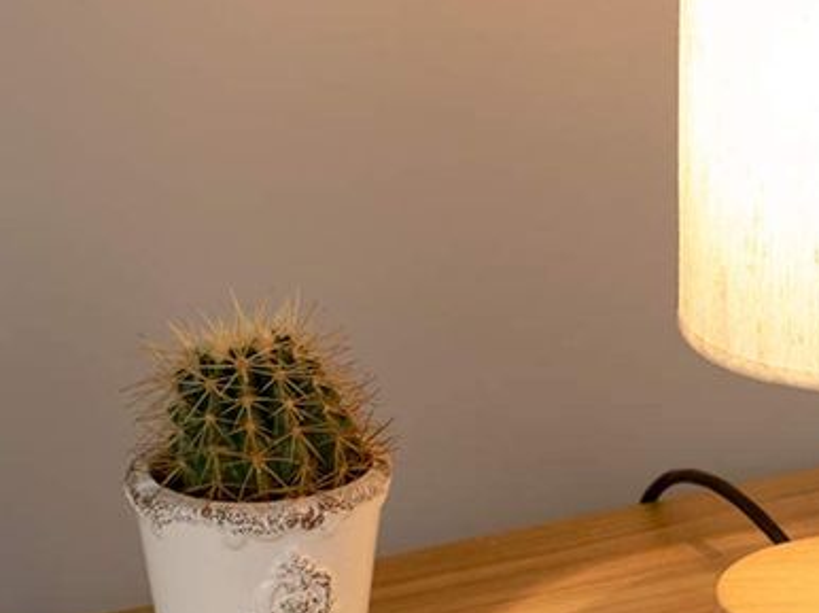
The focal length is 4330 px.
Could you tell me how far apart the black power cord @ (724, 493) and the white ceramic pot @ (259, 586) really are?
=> 0.21 m.
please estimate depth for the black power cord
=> 1.53 m.
